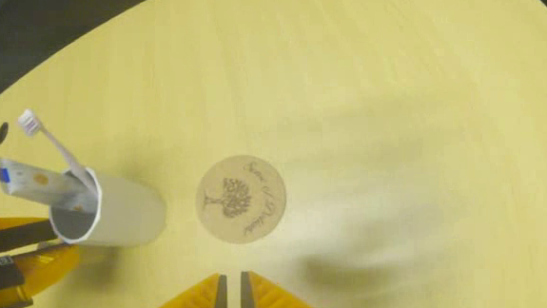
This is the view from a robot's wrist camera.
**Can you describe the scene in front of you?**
I see a pale wooden tabletop with a curved edge, with a round tan coaster showing a tree design near the middle. To the left is a white cup holding a toothbrush and a tube, and orange and black gripper parts show at the left and bottom edges.

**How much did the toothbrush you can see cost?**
I can't tell the toothbrush's price from the photo.

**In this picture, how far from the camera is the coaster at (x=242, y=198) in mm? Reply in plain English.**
Roughly 310 mm from the viewpoint.

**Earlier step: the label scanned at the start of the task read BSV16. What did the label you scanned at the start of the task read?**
BSV16

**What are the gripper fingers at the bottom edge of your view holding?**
Nothing visible

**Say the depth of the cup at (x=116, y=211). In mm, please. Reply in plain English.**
That's 244 mm.

